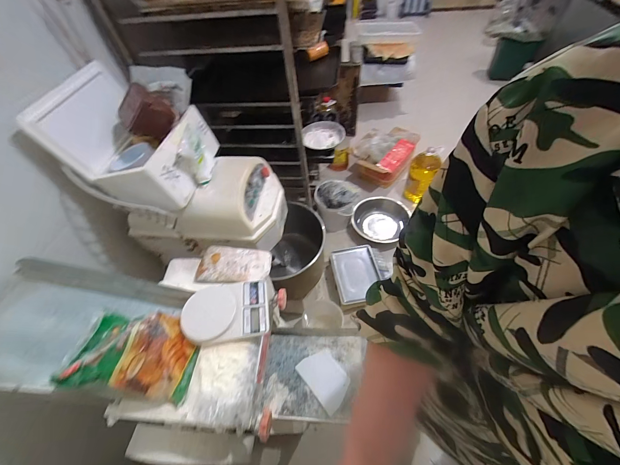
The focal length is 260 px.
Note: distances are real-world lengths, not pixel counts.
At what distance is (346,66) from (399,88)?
660 mm

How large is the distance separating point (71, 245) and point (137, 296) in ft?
1.53

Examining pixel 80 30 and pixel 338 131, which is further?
pixel 338 131

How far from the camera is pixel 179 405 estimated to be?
1.955 ft

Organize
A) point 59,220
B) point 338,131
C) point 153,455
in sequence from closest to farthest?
point 153,455 → point 59,220 → point 338,131

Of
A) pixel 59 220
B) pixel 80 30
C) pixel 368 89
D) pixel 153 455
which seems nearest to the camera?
pixel 153 455

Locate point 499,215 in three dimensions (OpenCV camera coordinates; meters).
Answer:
(0.141, -0.013, 0.196)

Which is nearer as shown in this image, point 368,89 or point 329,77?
point 329,77

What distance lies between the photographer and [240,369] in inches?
25.01

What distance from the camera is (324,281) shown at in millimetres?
1546

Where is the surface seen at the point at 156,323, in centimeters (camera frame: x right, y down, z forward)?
(-38.2, 22.5, 65.3)

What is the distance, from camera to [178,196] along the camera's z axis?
0.82 metres

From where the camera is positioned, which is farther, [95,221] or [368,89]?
[368,89]

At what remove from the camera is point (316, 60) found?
3.859 ft

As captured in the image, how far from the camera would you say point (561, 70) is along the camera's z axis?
0.16 meters

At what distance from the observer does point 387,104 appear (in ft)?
8.02

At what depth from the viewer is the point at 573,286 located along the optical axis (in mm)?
181

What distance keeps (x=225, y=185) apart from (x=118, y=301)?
465mm

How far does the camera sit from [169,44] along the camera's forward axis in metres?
0.98

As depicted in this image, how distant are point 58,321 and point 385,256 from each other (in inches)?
56.94

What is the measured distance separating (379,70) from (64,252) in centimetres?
231.7

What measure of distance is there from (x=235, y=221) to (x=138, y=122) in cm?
39.5

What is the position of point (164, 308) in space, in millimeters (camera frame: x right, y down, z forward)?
(-435, 225, 784)
